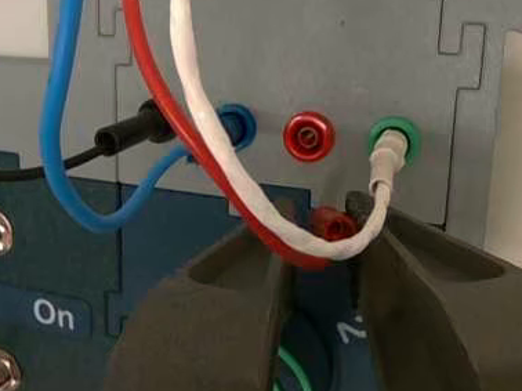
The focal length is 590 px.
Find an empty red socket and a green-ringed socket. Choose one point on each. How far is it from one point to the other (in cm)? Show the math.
Empty red socket: at (310, 134), depth: about 16.2 cm
Green-ringed socket: at (410, 136), depth: about 15.4 cm
Gap in the image plane: about 2.6 cm
Depth gap = 16.2 - 15.4 = 0.8 cm
Total distance = sqrt(gap in the image plane^2 + depth gap^2) = sqrt(2.6^2 + 0.8^2) = 2.7 cm
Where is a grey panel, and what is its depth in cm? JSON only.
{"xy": [258, 44], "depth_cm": 16.3}
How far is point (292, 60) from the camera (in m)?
0.161
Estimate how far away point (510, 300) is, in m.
0.081
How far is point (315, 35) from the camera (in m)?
0.158
